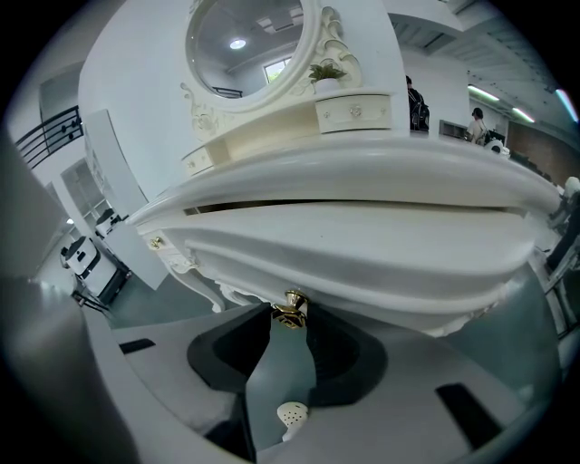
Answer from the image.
Judging from the image, how far is the gold knob at pixel 290,310 from point 304,291? Roughly is fine.
18 millimetres
Quick one: the gold knob at pixel 290,310 or point 175,258, which is farther out from the camera?
point 175,258
Between point 304,291 and point 207,159, which is at greater depth?
point 207,159
Which is at less depth: point 195,204 or point 284,132?
point 195,204
200 millimetres — is point 233,125 closer than that to the camera? Yes or no?
no
